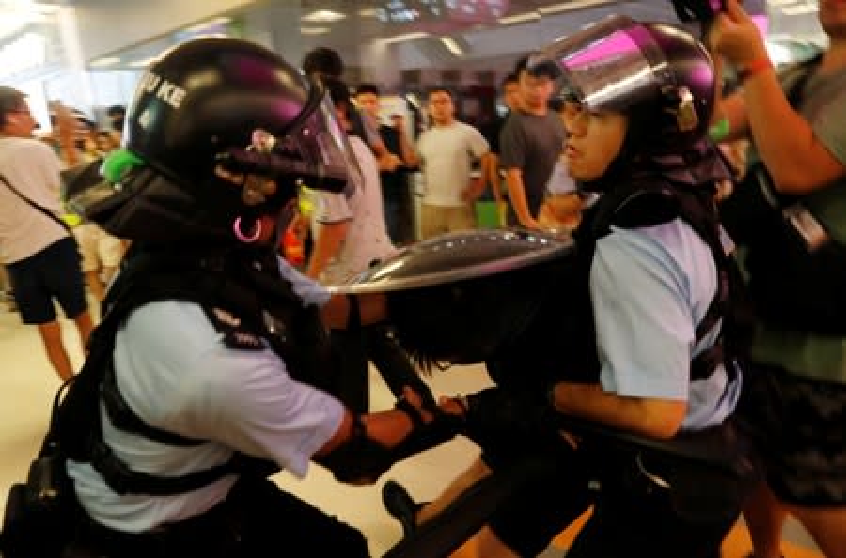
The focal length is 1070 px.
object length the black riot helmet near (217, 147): 40cm
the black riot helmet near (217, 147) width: 28cm
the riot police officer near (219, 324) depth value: 148cm
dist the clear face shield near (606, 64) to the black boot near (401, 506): 123cm
